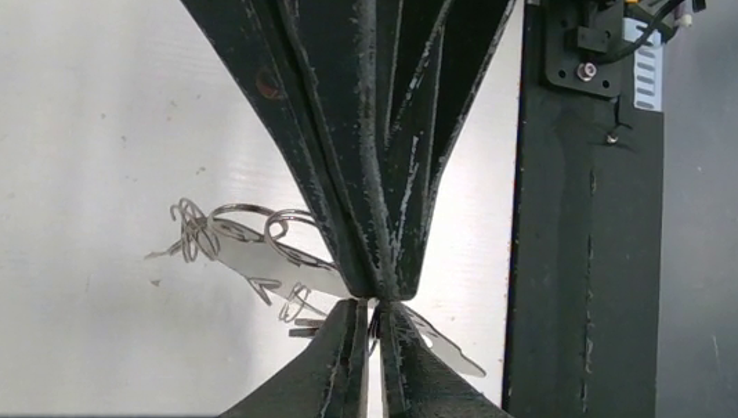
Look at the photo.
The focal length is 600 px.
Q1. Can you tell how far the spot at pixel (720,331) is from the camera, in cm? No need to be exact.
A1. approx. 48 cm

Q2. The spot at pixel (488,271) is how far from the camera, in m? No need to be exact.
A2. approx. 0.42 m

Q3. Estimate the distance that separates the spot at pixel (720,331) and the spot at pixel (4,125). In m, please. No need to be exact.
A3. approx. 0.53 m

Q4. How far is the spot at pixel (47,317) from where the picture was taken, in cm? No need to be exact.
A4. approx. 33 cm

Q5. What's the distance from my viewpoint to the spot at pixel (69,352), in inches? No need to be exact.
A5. approx. 13 in

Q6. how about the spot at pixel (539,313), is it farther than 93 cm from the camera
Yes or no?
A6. no

